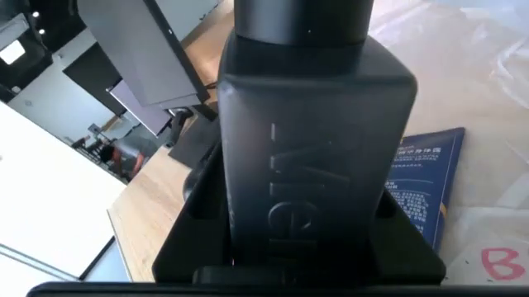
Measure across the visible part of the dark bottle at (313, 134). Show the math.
Physical size ≈ 3.6 cm
Edge pixels: (222, 134), (402, 134)
Size in the image = 402 - 222 = 180 px
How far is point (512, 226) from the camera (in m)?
0.170
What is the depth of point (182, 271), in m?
0.066
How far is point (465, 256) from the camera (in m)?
0.172
